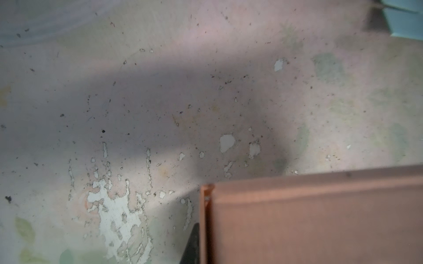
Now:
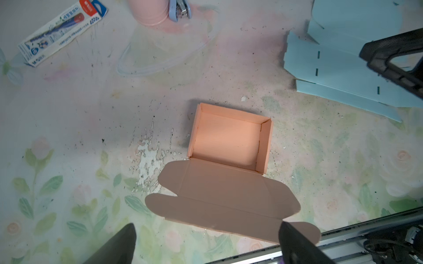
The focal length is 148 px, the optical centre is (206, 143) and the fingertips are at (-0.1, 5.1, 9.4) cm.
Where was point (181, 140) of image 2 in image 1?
[170, 169]
